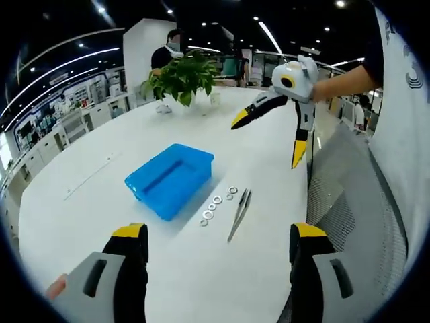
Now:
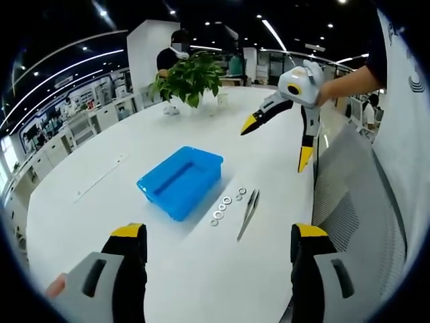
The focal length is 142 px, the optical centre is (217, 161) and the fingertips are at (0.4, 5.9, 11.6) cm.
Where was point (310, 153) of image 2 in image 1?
[304, 149]
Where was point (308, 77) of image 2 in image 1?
[302, 70]
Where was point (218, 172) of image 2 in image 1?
[208, 170]
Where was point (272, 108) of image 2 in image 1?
[265, 103]
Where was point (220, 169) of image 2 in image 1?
[210, 167]
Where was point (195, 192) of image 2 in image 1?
[185, 190]
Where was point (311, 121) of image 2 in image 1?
[305, 116]
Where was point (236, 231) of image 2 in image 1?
[226, 232]
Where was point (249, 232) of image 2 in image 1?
[240, 232]
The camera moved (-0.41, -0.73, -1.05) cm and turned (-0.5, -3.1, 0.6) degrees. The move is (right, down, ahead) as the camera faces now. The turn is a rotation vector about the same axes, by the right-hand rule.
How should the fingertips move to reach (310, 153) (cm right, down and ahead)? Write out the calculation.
In image 1: (304, 149)
Lens distortion: too large to triangulate
Depth ≈ 23.4 cm
Right of the camera ≈ 18.2 cm
Down from the camera ≈ -1.7 cm
Offset = (right, down, depth) - fingertips = (18.2, -1.7, 23.4) - (0.4, 5.9, 11.6) = (17.8, -7.6, 11.8) cm
Would the fingertips close on that exact spot? no
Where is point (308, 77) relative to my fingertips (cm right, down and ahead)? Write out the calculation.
In image 1: (302, 70)
Lens distortion: too large to triangulate
Depth ≈ 17.2 cm
Right of the camera ≈ 15.3 cm
Down from the camera ≈ -14.4 cm
Offset = (right, down, depth) - fingertips = (15.3, -14.4, 17.2) - (0.4, 5.9, 11.6) = (14.9, -20.3, 5.6) cm
Would the fingertips close on that exact spot? no
